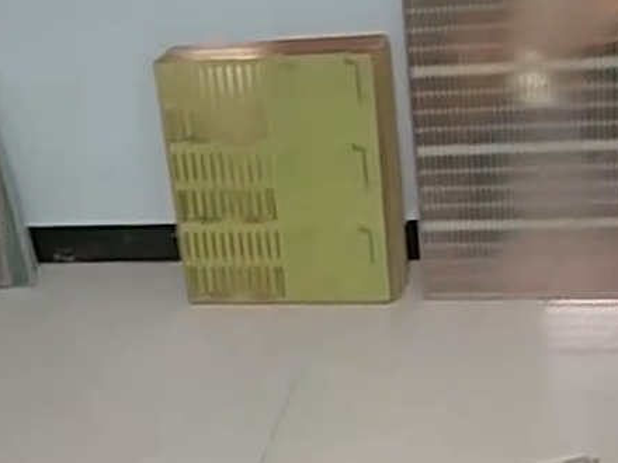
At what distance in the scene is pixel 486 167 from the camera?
5.648 ft

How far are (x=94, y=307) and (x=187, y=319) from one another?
0.206 meters

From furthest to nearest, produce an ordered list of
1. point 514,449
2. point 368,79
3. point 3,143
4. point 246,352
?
1. point 3,143
2. point 246,352
3. point 514,449
4. point 368,79

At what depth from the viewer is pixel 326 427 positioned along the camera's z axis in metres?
2.012

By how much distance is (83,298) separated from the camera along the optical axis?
2.133m

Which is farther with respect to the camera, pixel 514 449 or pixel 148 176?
pixel 148 176

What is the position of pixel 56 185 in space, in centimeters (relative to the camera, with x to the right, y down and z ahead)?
(-66.8, -11.6, 257.6)

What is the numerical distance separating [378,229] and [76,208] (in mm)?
1130

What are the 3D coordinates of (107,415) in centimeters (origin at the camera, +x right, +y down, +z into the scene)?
(-46.1, 42.8, 214.2)

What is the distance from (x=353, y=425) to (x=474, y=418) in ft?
0.918

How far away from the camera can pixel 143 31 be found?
2.413 metres

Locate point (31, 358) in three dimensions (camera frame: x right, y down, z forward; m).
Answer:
(-0.613, 0.288, 2.110)

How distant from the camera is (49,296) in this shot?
2121mm

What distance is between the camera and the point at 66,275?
2.124m

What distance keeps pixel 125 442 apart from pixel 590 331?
3.611 feet

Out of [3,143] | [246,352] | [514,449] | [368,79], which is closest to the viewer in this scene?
[368,79]

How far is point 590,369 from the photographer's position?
1725 mm

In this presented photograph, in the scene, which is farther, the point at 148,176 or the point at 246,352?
the point at 148,176

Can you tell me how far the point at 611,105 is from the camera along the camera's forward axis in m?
1.570

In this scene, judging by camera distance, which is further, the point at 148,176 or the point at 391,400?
the point at 148,176

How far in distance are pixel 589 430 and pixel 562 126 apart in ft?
1.994

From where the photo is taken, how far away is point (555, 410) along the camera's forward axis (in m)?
1.777

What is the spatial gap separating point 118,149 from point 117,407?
0.758 metres
